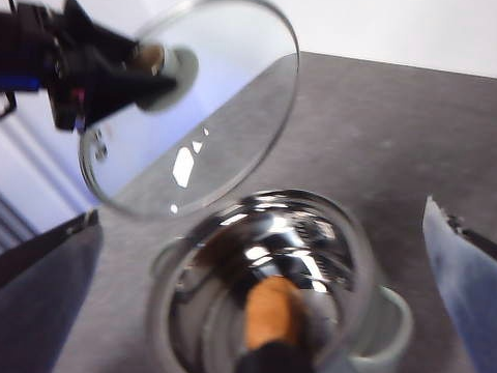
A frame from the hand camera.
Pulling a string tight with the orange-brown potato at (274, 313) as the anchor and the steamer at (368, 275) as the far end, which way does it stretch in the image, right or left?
right

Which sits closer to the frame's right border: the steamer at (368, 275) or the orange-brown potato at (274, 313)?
the steamer

